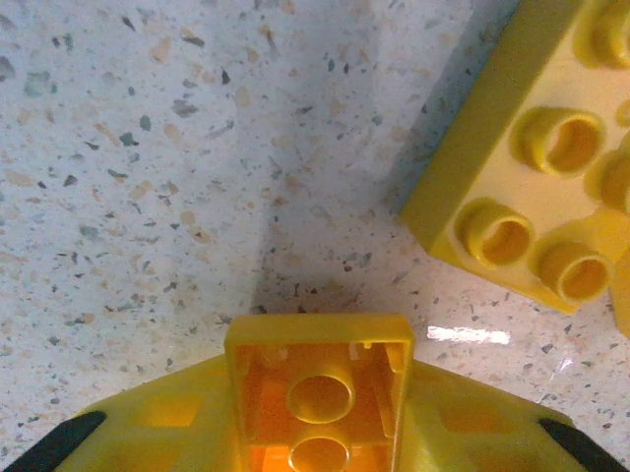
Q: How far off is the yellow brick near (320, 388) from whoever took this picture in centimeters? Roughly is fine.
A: That's 8 cm.
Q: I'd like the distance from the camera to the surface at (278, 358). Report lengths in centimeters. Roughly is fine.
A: Estimated at 8 cm.
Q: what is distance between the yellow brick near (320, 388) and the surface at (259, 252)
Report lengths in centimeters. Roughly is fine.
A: 3 cm or so.
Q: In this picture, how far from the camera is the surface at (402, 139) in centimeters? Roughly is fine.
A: 7 cm.
